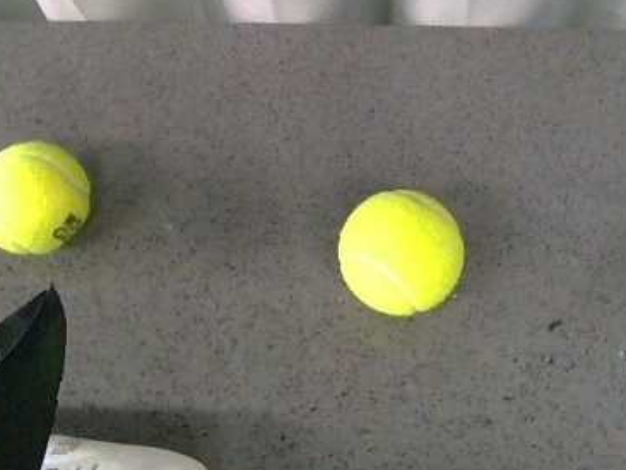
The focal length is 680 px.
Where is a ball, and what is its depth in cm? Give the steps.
Location: (402, 246)
Edge pixels: (339, 252), (464, 252)
Span in pixels = 464 - 339 = 125 px
Real span ≈ 6.4 cm
Distance = focal length · real span / span in pixels = 680 · 6.4 / 125 = 34.8 cm
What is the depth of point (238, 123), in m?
0.478
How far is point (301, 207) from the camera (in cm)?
43.0
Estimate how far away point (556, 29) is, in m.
0.495
